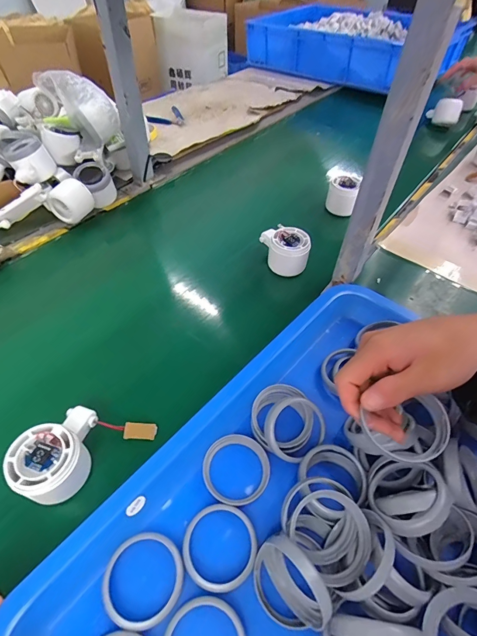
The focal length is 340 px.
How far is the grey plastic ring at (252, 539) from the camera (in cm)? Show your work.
Edge pixels: (218, 503), (218, 594)
Actual size ≈ 7.2 cm
Apparent size = 594 − 503 = 91 px
Depth = focal length × actual size ÷ apparent size = 340 × 7.2 ÷ 91 = 26.9 cm
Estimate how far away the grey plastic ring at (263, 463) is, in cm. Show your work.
Edge pixels: (237, 433), (236, 507)
Actual size ≈ 6.6 cm
Apparent size = √((237 − 236)² + (507 − 433)²) = 74 px
Depth = focal length × actual size ÷ apparent size = 340 × 6.6 ÷ 74 = 30.3 cm
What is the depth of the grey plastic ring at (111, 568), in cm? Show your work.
Edge pixels: (142, 532), (142, 632)
Actual size ≈ 7.5 cm
Apparent size = 632 − 532 = 100 px
Depth = focal length × actual size ÷ apparent size = 340 × 7.5 ÷ 100 = 25.5 cm
